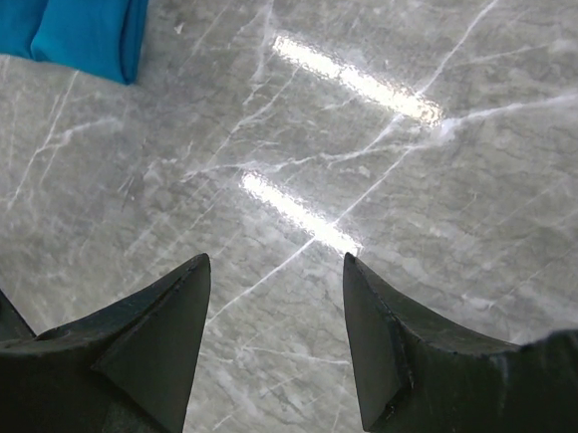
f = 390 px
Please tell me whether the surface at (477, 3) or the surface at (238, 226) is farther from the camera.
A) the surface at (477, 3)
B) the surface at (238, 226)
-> B)
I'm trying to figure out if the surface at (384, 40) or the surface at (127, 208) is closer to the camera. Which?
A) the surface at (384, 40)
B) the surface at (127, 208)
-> A)
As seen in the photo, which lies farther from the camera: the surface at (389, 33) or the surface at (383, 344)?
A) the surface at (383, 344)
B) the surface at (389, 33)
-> B)
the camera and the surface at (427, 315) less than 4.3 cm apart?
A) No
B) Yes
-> A)
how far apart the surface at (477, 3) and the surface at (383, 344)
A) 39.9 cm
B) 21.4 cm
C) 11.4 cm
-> B)
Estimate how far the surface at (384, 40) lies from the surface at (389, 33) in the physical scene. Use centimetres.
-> 0.5 cm
